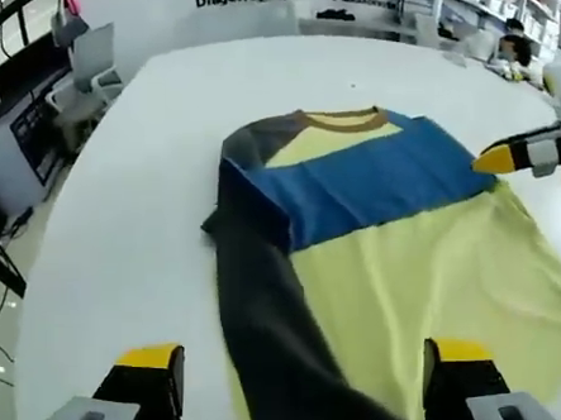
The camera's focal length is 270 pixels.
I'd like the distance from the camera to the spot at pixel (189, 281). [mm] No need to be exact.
204

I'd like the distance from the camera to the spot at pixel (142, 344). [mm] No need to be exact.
167

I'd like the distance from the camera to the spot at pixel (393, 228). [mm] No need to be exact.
224

